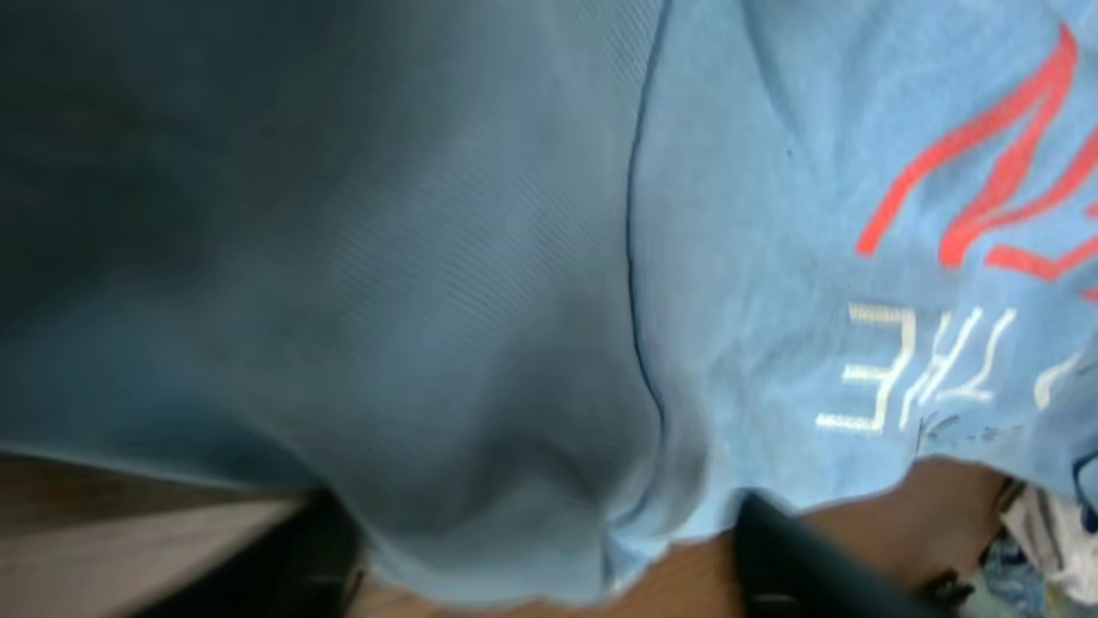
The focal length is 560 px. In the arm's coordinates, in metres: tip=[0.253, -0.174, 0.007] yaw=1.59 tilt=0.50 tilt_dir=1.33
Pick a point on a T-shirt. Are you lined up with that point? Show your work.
T-shirt: at (536, 268)
Spot straight below the gripper: (544, 507)
Error right in the picture ~ 0.005 m
Error up in the picture ~ 0.040 m
Picture right, in the arm's axes = (cos(yaw), sin(yaw)) = (cos(1.59), sin(1.59)) = (-0.019, 1.000)
Picture up, in the arm's axes = (-sin(yaw), cos(yaw)) = (-1.000, -0.019)
Move = error right * picture right + error up * picture up = 0.005 * (-0.019, 1.000) + 0.040 * (-1.000, -0.019) = (-0.040, 0.004) m
Target = tip + move = (0.253, -0.174) + (-0.040, 0.004) = (0.213, -0.170) m
Distance to move = sqrt((-0.040)**2 + 0.004**2) = 0.040 m
Lined up (within 0.02 m)? 0.040 >= 0.02, so no
